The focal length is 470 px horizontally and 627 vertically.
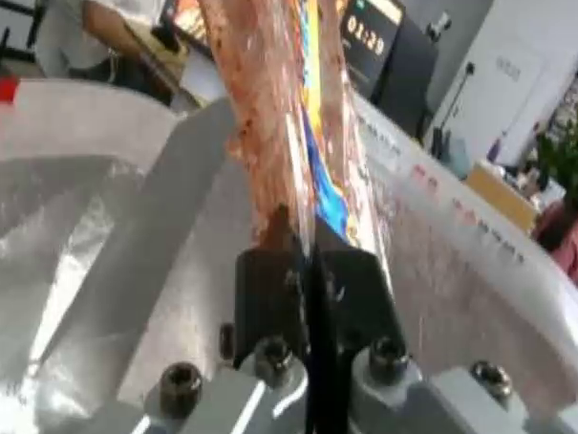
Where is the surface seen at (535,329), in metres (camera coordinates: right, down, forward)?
(0.134, 0.046, 0.260)

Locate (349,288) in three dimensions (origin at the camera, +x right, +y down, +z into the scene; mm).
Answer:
(14, 13, 113)

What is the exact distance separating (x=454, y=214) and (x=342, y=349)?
193 millimetres

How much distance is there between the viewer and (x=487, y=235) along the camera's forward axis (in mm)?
269

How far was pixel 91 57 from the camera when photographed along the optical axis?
1.71 metres

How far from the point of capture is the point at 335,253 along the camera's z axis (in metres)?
0.12

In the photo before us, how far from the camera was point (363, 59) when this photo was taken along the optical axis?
141.8 centimetres

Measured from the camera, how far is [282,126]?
0.13 metres

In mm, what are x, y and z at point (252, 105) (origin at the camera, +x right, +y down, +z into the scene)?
(-10, -23, 131)

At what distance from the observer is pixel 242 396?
3.19 inches

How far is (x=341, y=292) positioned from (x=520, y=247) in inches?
7.55

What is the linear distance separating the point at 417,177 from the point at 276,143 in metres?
0.16

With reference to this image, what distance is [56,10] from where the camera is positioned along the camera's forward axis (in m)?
1.72

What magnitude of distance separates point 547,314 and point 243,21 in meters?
0.21

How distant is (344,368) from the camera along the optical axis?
9.9cm

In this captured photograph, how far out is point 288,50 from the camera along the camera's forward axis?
0.13 meters
